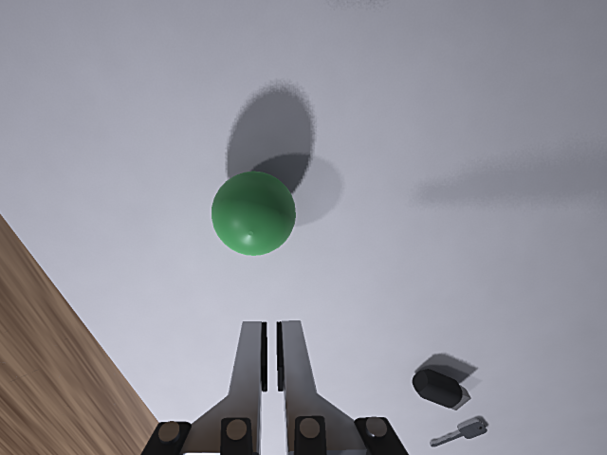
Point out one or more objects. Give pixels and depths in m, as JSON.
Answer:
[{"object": "plug", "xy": [440, 389], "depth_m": 0.244}, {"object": "key", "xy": [464, 430], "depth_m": 0.292}, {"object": "ball", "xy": [253, 213], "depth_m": 0.145}]

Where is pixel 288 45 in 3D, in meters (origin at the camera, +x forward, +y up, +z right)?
(0.152, 0.084, -0.007)

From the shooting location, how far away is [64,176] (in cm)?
17.1

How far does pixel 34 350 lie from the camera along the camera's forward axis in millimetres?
227

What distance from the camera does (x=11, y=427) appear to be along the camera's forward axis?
0.874 ft

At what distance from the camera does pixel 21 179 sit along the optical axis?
6.67 inches

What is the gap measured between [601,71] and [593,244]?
10.1cm

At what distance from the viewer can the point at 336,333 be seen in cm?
23.7

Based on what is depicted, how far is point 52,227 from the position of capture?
0.184m

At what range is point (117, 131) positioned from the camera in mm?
162

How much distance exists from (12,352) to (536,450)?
1.469ft

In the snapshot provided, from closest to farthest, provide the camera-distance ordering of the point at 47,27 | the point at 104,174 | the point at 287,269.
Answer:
1. the point at 47,27
2. the point at 104,174
3. the point at 287,269

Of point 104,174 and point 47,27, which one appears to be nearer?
point 47,27

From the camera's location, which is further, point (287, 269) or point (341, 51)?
point (287, 269)

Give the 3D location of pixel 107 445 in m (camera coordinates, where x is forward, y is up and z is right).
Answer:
(0.285, -0.200, -0.179)

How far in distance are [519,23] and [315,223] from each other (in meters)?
0.132

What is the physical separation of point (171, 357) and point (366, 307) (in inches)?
5.85

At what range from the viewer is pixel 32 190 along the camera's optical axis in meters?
0.173
